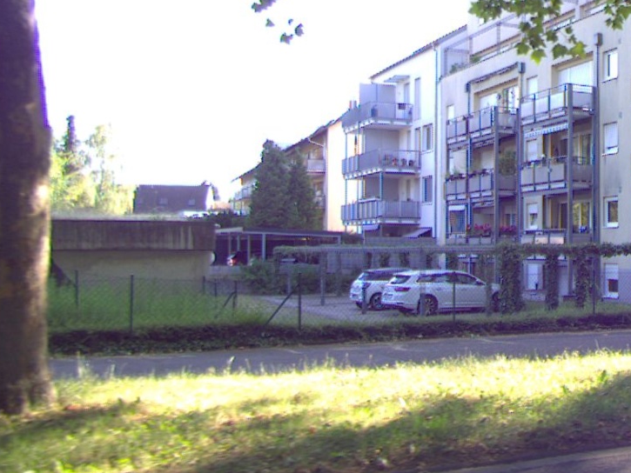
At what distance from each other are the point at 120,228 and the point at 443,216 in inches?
1034

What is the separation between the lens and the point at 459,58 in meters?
47.0

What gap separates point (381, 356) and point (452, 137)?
31225 mm

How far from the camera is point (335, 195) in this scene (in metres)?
67.8

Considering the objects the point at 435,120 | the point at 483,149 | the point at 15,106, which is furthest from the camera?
the point at 435,120

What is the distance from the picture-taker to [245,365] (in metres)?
11.1

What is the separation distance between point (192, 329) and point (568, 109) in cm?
2212

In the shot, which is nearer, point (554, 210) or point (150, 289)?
point (150, 289)

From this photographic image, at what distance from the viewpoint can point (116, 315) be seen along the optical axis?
45.5 feet

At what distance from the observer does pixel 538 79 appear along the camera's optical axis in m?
36.2

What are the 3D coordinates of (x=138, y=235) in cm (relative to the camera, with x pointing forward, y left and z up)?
(1854, 339, 4)

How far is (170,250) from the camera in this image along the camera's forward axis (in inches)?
741

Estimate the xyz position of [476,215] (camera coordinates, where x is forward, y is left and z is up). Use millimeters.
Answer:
(40271, -7581, 985)

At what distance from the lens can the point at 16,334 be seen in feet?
22.4

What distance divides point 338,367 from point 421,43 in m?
40.7

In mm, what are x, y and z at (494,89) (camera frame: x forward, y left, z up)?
(40534, -8571, 6816)

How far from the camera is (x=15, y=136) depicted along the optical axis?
6570mm

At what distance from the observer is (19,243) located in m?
6.69

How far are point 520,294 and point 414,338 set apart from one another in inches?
772

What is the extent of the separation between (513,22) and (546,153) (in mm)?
25085

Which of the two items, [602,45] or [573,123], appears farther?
[573,123]

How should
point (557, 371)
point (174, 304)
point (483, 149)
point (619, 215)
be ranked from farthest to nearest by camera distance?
point (483, 149) > point (619, 215) > point (174, 304) > point (557, 371)

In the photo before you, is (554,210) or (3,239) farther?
(554,210)
